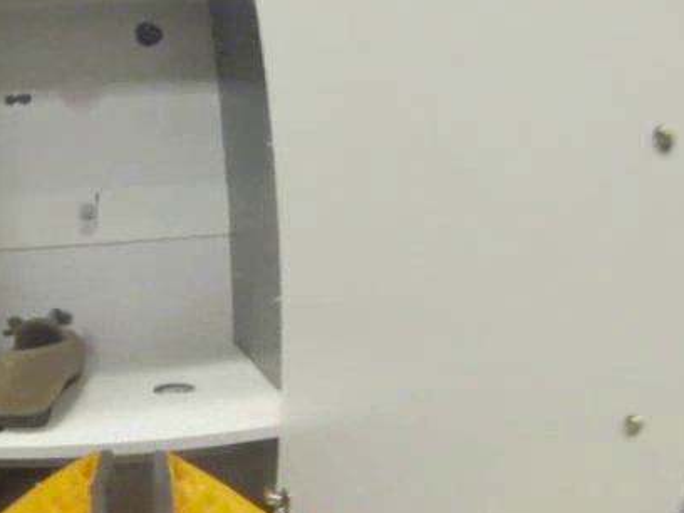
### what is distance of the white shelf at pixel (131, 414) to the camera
About 18 in from the camera.

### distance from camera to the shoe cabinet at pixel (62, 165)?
24 in or so.

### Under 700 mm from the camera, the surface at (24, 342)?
Yes

